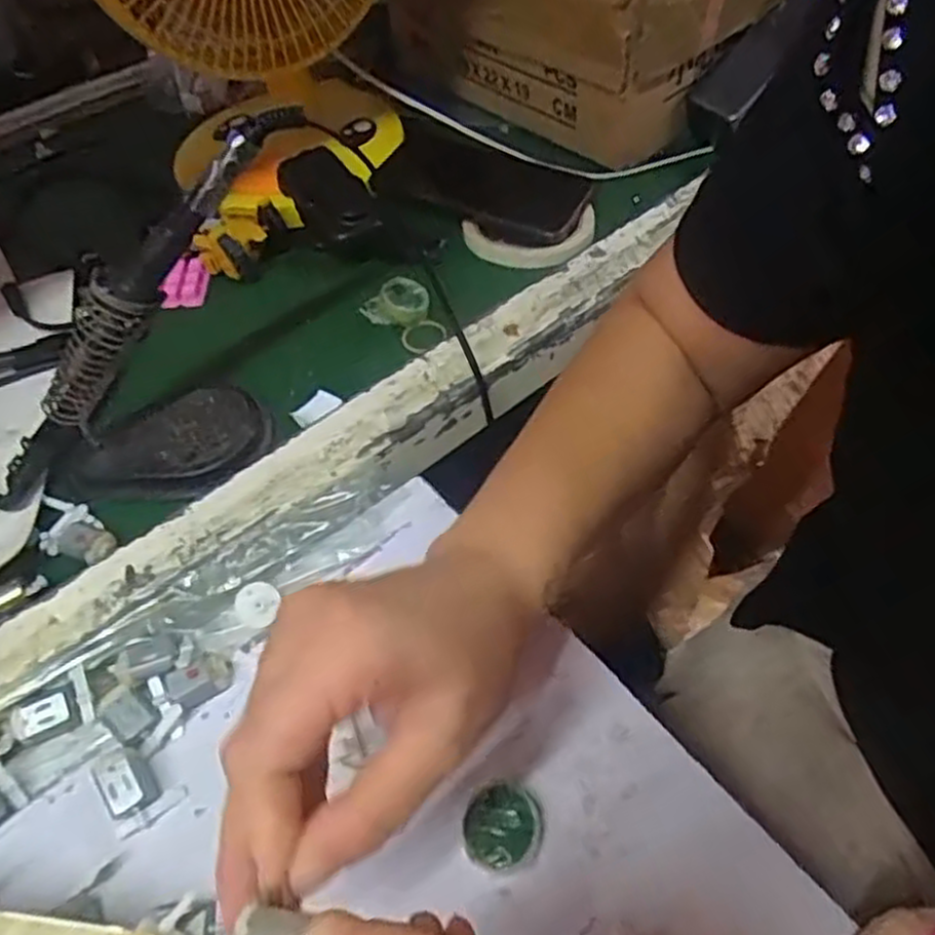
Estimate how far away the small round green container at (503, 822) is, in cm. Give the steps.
Edge pixels: (504, 782), (504, 873)
True span ≈ 3.9 cm
Span in pixels = 873 − 782 = 91 px
Focal length ≈ 790 px
Distance from the camera = focal length × true span / span in pixels = 790 × 3.9 / 91 = 33.9 cm
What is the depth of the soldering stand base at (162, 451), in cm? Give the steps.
Edge pixels: (58, 495), (263, 408)
True span ≈ 13.3 cm
Span in pixels = √((263 − 58)² + (495 − 408)²) = 223 px
Distance from the camera = focal length × true span / span in pixels = 790 × 13.3 / 223 = 47.1 cm
